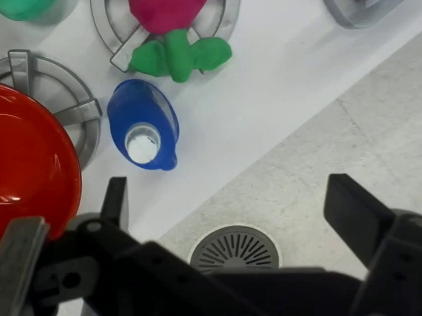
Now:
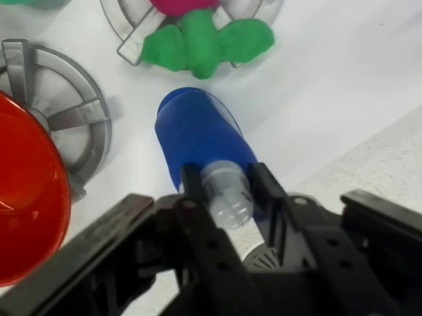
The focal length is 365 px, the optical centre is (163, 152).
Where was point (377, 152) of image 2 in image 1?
[298, 147]
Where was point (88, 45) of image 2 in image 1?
[81, 56]
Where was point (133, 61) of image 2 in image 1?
[123, 69]
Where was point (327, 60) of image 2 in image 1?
[267, 68]
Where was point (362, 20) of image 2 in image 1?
[290, 40]
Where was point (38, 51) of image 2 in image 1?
[38, 60]
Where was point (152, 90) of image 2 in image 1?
hidden
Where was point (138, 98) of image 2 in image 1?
hidden
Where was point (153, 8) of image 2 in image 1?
[139, 27]
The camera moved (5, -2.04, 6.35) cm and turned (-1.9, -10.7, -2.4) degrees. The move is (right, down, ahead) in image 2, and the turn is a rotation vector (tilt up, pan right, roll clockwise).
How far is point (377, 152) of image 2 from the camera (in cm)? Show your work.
In image 1: (298, 147)
Lens distortion: small
Corrected for the turn = (298, 147) rotated by (1.9, 10.7, 2.4) degrees = (383, 142)
Parallax in y = 142 − 152 = -10 px
Pixels from centre = 142 − 152 = -10 px
Depth = (focal length × move down − pixels from centre × move ahead) / parallax = (365 × (-2.04) − (-10) × 6.35) / (-10) = (-744.6 − (-63.5)) / (-10) = -681.1 / (-10) = 68.1 cm
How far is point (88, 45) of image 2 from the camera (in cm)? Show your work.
In image 1: (81, 56)
Lens distortion: small
Corrected for the turn = (81, 56) rotated by (1.9, 10.7, 2.4) degrees = (154, 43)
Parallax in x = 154 − 88 = 66 px
Pixels from centre = 154 − 163 = -9 px
Depth = (focal length × move right − pixels from centre × move ahead) / parallax = (365 × 5 − (-9) × 6.35) / 66 = (1825 − (-57.15)) / 66 = 1882.15 / 66 = 28.5 cm
